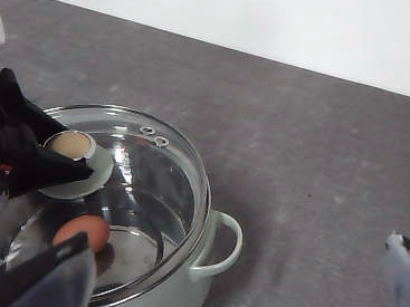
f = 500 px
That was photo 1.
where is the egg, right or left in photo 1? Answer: Left
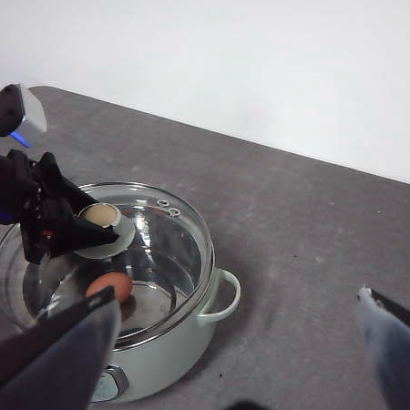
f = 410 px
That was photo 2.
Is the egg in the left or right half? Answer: Left
